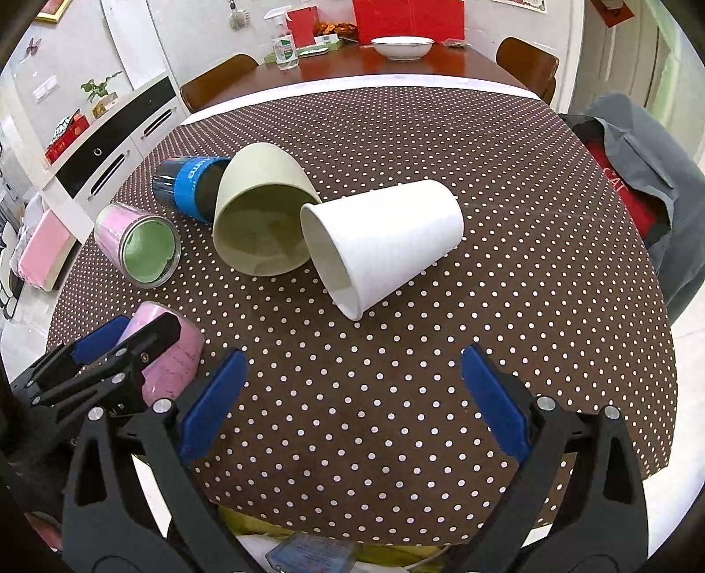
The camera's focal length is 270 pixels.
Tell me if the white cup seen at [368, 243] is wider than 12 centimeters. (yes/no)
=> No
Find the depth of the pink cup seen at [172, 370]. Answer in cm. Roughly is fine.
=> 13
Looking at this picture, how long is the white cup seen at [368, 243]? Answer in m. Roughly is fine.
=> 0.10
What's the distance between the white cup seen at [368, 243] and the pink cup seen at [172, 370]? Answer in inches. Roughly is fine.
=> 5
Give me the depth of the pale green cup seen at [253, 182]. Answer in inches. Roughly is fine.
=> 6
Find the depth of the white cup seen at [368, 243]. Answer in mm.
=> 132
